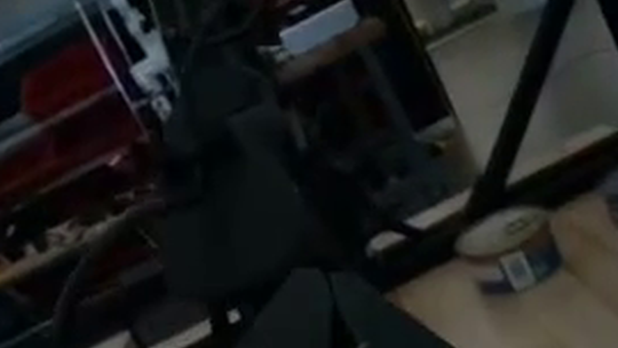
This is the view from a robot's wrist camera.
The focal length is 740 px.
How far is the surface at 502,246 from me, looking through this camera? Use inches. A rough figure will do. 25 in
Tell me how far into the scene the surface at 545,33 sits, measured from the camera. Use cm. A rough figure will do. 74 cm
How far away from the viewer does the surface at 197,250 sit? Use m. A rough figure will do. 0.28 m
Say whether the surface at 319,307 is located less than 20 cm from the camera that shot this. yes
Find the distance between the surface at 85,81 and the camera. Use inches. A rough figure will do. 142 in
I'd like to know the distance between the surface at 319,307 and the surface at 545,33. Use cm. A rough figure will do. 71 cm
